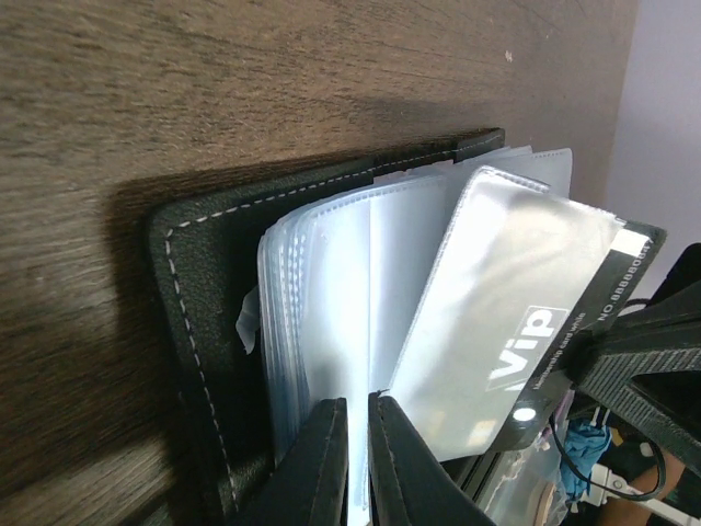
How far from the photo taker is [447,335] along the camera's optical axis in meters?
0.107

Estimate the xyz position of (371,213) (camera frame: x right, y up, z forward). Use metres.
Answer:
(0.003, 0.011, 0.089)

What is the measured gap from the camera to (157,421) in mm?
68

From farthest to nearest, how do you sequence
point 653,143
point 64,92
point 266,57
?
point 653,143 > point 266,57 > point 64,92

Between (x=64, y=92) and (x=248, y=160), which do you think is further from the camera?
(x=248, y=160)

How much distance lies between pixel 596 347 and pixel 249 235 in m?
0.109

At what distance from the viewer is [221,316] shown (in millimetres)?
69

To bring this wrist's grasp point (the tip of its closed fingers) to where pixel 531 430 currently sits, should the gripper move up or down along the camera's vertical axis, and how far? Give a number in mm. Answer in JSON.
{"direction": "down", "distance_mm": 19}

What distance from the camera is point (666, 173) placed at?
572mm

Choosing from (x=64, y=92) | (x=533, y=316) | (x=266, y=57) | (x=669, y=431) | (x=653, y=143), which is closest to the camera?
(x=64, y=92)

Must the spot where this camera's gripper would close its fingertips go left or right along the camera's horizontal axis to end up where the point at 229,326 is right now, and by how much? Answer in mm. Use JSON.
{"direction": "left", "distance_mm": 21}

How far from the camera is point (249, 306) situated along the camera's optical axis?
7.3 centimetres

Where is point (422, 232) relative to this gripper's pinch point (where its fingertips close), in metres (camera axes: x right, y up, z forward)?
(0.016, 0.043, 0.009)

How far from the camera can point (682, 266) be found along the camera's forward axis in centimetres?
17.7

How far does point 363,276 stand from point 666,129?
64.6 cm

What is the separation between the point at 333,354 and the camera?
0.087 metres

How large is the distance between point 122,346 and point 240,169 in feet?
0.110

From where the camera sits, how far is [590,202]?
1.580 feet

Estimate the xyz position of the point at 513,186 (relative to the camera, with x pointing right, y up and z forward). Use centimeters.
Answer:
(3.4, 1.7, 9.2)

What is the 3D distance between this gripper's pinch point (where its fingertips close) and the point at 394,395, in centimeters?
1.8

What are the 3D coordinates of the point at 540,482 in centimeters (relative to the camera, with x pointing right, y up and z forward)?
(25.4, -29.5, 58.1)

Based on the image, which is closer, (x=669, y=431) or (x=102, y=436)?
(x=102, y=436)

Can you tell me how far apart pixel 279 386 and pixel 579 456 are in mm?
859

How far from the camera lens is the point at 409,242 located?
3.99 inches

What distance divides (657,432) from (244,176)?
0.486 ft
